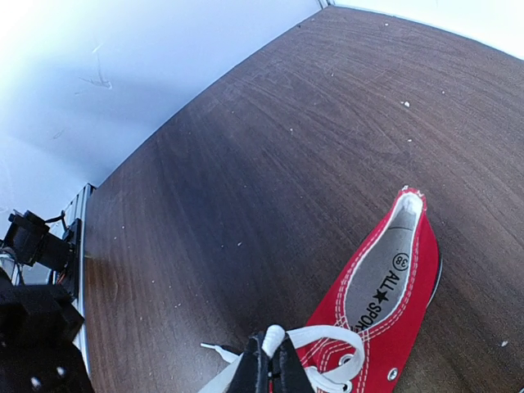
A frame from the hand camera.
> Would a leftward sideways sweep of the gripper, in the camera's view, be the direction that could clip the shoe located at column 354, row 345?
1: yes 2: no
2
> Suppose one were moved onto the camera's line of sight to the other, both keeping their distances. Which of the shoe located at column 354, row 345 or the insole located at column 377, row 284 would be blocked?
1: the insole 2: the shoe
1
